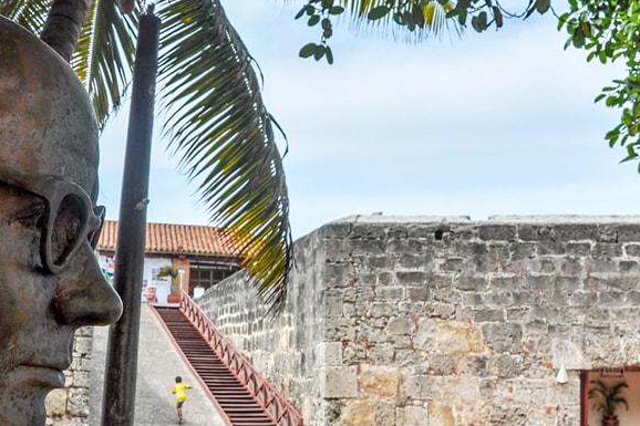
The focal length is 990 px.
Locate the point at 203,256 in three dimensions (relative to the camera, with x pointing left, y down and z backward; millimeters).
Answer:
(3921, 1450, -33160)

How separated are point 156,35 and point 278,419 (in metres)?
11.7

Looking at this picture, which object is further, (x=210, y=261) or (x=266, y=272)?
(x=210, y=261)

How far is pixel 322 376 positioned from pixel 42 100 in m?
13.3

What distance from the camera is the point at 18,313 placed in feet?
7.39

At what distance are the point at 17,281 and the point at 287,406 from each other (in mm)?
14316

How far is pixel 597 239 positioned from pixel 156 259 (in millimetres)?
20414

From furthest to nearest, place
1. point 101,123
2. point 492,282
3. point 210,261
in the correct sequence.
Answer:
point 210,261, point 492,282, point 101,123

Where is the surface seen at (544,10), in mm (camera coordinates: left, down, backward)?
(-775, -701, -3429)

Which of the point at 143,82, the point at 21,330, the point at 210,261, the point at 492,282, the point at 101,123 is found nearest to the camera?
the point at 21,330

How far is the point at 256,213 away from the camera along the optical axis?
6556mm

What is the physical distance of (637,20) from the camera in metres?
7.67

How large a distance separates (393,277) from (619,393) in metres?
5.46

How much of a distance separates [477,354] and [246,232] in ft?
31.4

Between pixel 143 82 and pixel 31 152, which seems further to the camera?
pixel 143 82

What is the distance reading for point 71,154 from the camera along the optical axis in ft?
8.00

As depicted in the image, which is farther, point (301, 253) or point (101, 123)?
point (301, 253)

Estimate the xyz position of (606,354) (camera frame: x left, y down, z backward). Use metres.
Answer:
(-4.47, 2.21, -15.48)

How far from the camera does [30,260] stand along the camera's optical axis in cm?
229

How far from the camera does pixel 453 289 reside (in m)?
15.6

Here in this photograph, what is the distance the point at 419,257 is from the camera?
15.7 metres

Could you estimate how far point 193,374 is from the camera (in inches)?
761

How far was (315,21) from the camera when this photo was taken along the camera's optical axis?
12.9 feet
